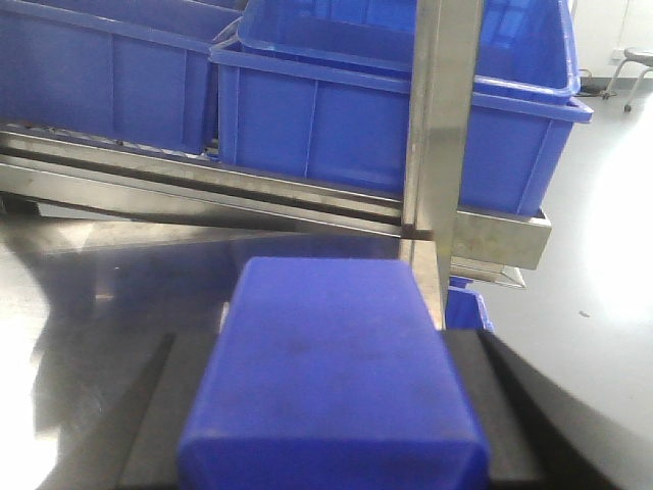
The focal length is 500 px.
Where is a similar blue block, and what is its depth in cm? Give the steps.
Position in the image: (332, 390)
Endpoints: (205, 374), (456, 374)
Size in pixels = 456 - 205 = 251 px
Physical size: about 4.1 cm
Distance from the camera = focal length * physical size / size in pixels = 500 * 4.1 / 251 = 8.2 cm
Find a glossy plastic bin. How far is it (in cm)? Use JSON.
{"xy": [116, 68], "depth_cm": 68.3}
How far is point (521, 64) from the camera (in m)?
0.792
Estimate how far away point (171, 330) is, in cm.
45.0
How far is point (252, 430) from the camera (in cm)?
7.2
